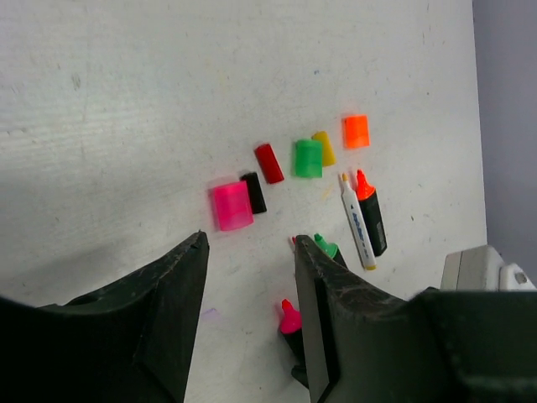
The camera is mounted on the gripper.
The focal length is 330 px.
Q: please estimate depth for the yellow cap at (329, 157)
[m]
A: 0.293 meters
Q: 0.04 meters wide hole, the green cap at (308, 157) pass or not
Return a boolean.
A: true
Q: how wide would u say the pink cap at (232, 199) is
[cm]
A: 2.4 centimeters
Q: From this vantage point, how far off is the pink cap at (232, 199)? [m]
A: 0.224 meters
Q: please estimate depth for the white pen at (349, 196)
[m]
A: 0.318 meters
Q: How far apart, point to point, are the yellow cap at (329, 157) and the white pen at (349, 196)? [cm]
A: 4.9 centimeters
